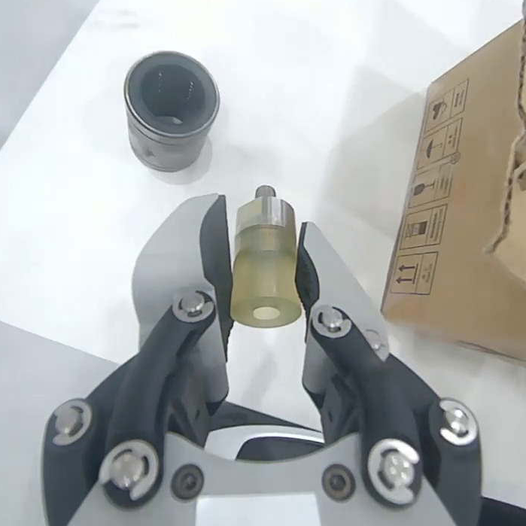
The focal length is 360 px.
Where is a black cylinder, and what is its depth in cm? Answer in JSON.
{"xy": [171, 97], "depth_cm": 21.2}
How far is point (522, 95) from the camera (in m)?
0.093
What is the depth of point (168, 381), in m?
0.077
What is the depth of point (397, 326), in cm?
30.7
